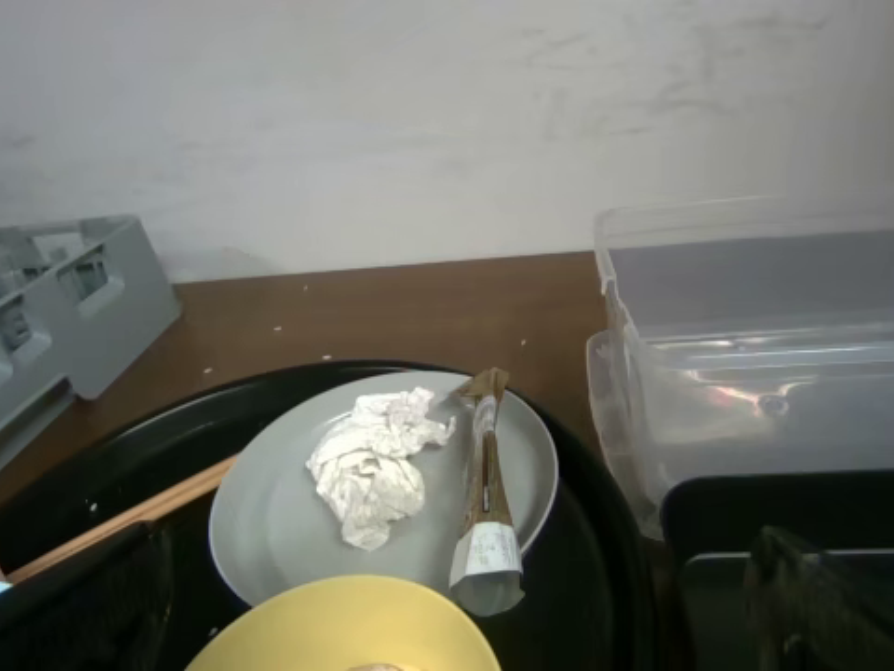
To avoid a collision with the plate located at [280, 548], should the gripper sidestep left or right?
right
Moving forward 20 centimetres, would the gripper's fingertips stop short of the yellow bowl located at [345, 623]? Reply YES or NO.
NO
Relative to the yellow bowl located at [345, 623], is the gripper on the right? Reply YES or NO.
YES
